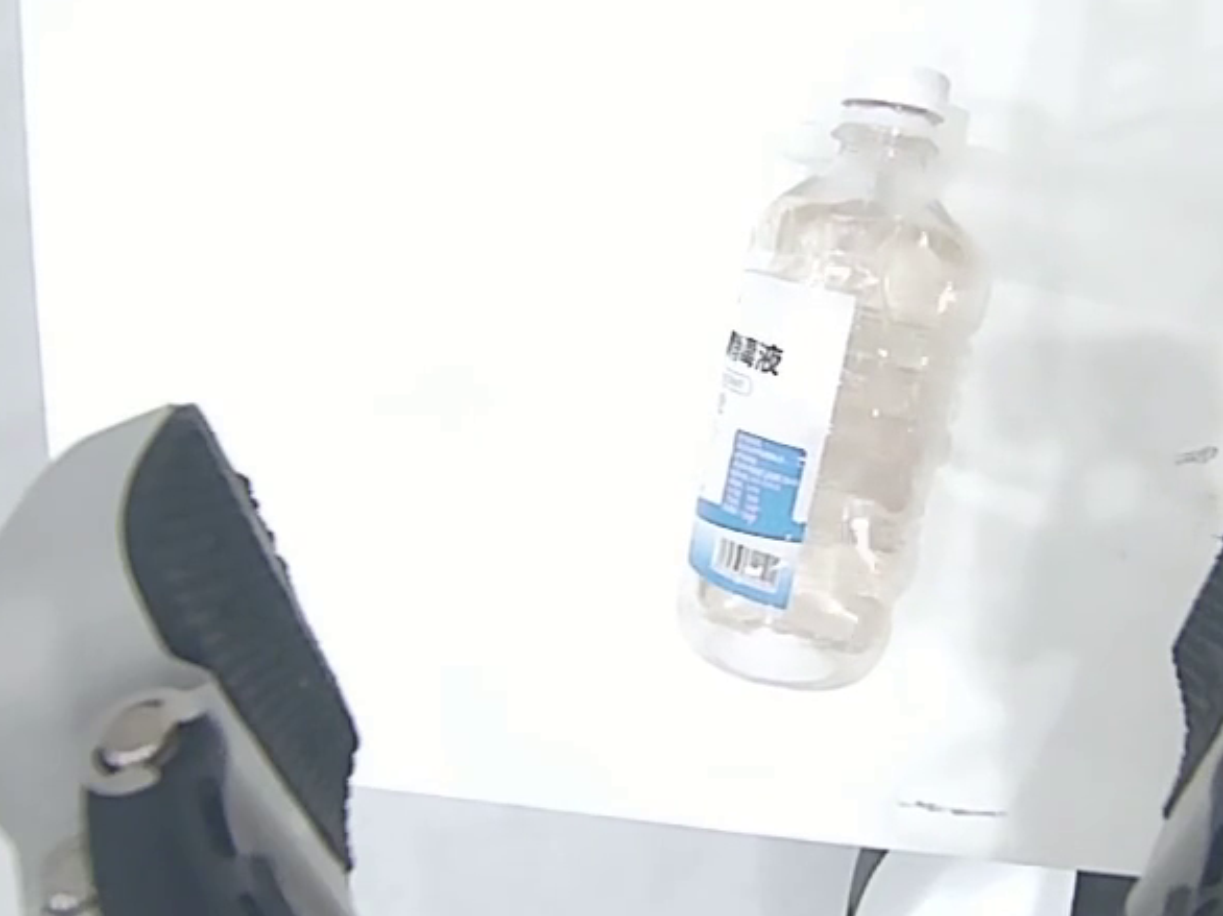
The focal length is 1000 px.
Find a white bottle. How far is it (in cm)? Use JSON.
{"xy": [862, 291], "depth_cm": 28.1}
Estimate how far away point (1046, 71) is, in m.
0.31
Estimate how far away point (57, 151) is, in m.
0.37
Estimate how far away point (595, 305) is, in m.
0.34
